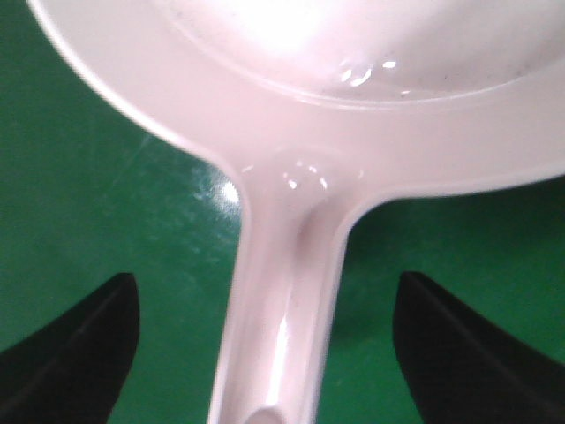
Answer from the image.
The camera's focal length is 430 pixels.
What distance separates the spot at pixel [248, 128] from the camera? (in centimetres) 13.8
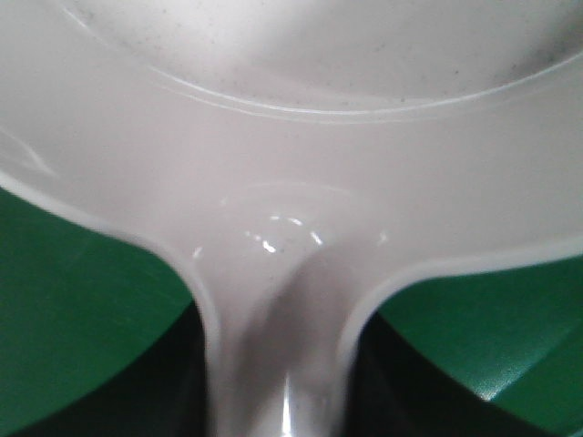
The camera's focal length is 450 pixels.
What distance separates the spot at pixel [120, 243] from the camera? (in centimetres) 17.9
